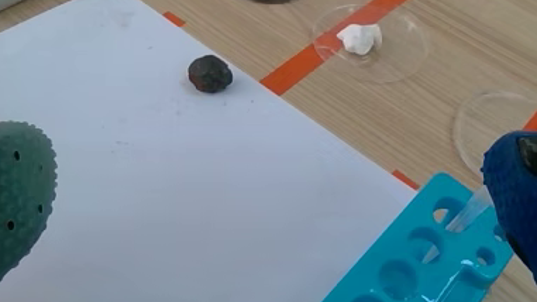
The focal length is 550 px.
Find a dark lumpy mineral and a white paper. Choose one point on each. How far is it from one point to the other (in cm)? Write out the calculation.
Dark lumpy mineral: pixel (209, 72), depth ≈ 37.2 cm
White paper: pixel (212, 216), depth ≈ 32.1 cm
Offset across the image ≈ 9.0 cm
Depth offset = 37.2 − 32.1 = 5.1 cm
Total distance = √(offset across the image² + depth offset²) = √(9.0² + 5.1²) = 10.3 cm
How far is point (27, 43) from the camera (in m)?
0.39
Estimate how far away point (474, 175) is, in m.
0.36
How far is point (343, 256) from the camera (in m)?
0.32
